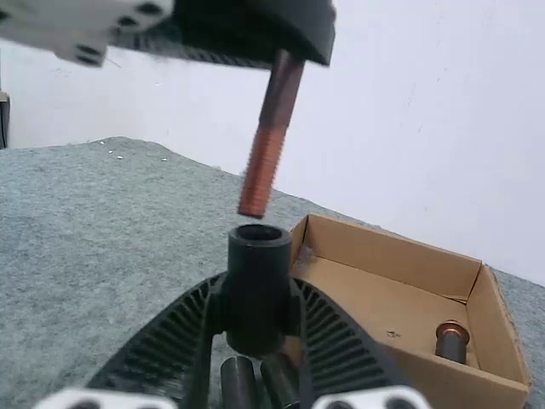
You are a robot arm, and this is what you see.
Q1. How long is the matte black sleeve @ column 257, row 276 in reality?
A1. 39 mm

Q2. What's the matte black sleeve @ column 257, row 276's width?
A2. 20 mm

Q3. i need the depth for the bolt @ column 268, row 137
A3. 109 mm

